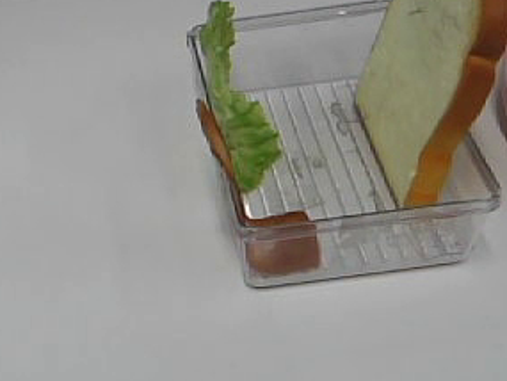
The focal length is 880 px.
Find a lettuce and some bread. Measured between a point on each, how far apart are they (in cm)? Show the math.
Lettuce: pixel (248, 134), depth ≈ 50.0 cm
Bread: pixel (426, 81), depth ≈ 46.7 cm
Gap across the image ≈ 9.2 cm
Depth gap = 50.0 − 46.7 = 3.3 cm
Distance = √(gap across the image² + depth gap²) = √(9.2² + 3.3²) = 9.8 cm
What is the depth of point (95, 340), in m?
0.46
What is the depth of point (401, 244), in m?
0.46
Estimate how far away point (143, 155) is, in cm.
55.2
